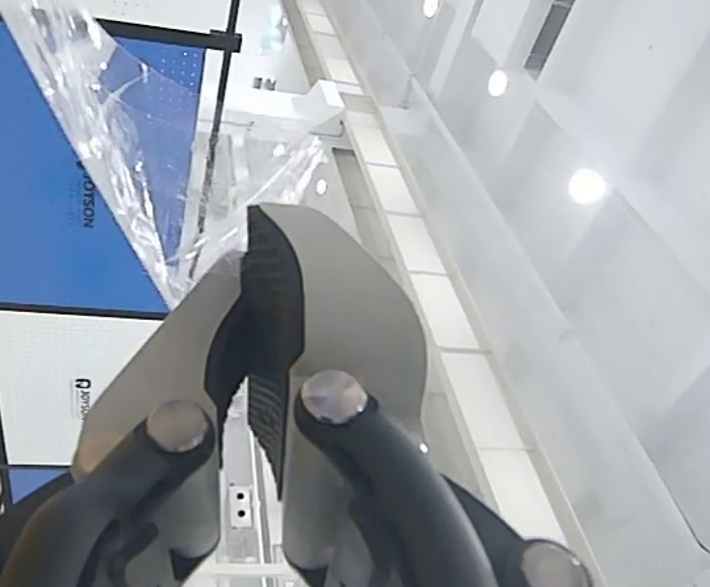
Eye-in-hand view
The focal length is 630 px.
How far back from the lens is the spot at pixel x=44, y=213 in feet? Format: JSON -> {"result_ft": 8.9}
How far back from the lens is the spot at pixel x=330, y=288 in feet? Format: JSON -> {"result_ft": 0.3}
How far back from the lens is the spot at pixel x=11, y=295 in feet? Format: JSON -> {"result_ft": 9.8}
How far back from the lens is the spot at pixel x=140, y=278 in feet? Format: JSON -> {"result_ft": 10.1}
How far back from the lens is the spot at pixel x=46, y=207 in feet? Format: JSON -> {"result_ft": 8.9}
